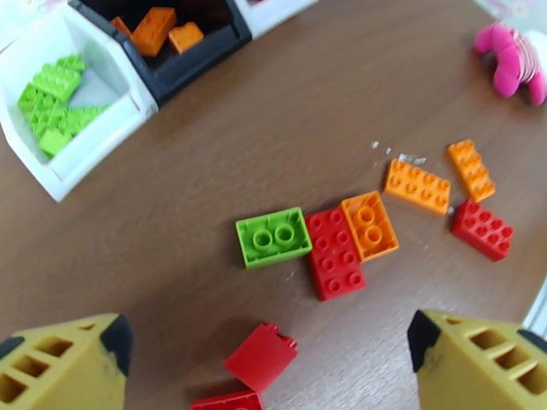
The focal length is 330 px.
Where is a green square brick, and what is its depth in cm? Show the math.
Location: (273, 238)
Edges: (241, 245), (306, 229)
Span in pixels = sqrt((306 - 241)^2 + (245 - 229)^2) = 67 px
True span: about 4.8 cm
Distance = focal length * true span / span in pixels = 330 * 4.8 / 67 = 23.6 cm
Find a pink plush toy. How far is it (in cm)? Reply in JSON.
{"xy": [513, 49], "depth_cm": 29.0}
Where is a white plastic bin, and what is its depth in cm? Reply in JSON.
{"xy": [27, 61], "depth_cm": 26.1}
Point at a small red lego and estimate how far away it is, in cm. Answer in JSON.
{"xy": [267, 351], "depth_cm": 18.2}
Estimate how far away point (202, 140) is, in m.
0.280
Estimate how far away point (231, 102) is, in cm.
29.9
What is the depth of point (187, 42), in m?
0.301
